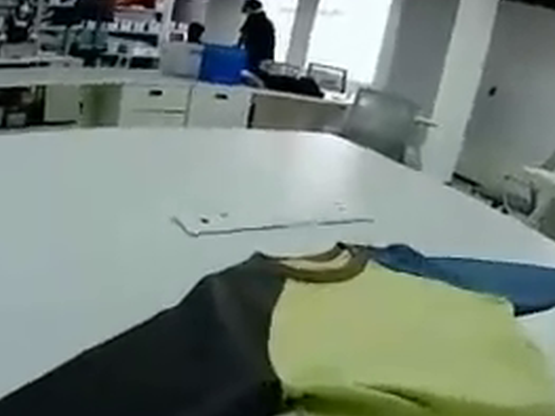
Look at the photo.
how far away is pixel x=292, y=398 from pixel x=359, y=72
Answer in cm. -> Roughly 589.0 centimetres
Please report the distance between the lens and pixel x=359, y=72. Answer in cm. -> Roughly 571.5 centimetres
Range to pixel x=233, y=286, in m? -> Roughly 0.385 metres
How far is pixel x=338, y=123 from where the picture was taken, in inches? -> Roughly 126.8 inches
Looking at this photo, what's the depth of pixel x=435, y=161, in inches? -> Roughly 178.6 inches
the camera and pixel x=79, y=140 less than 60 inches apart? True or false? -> True
